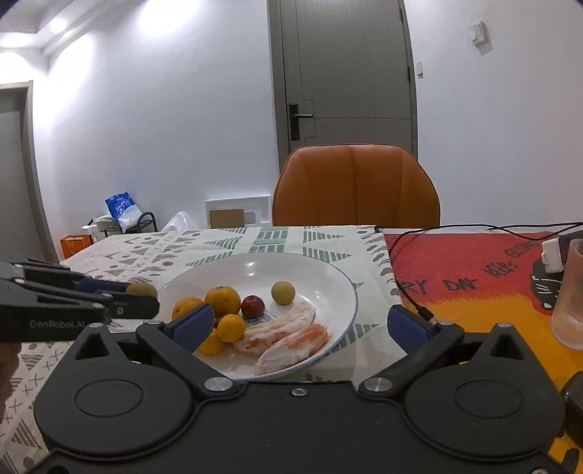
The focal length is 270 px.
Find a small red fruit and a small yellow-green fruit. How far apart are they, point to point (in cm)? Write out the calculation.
Small red fruit: pixel (252, 305), depth: about 26.7 cm
Small yellow-green fruit: pixel (282, 292), depth: about 28.7 cm
Gap across the image: about 3.1 cm
Depth gap = 28.7 - 26.7 = 2.0 cm
Distance = sqrt(gap across the image^2 + depth gap^2) = sqrt(3.1^2 + 2.0^2) = 3.7 cm
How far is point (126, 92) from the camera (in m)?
1.534
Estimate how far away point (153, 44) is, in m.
1.391
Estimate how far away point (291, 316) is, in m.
0.245
